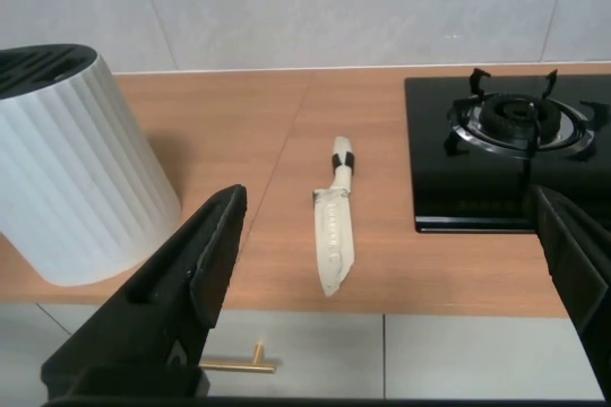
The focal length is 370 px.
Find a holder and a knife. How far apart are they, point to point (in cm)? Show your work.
Holder: at (74, 158), depth ≈ 31.0 cm
Knife: at (335, 226), depth ≈ 40.9 cm
Difference in the image plane ≈ 22.4 cm
Depth difference = 40.9 − 31.0 = 9.9 cm
Distance = √(difference in the image plane² + depth difference²) = √(22.4² + 9.9²) = 24.5 cm
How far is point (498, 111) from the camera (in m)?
0.57
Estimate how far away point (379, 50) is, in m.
0.76
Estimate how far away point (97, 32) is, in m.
0.76
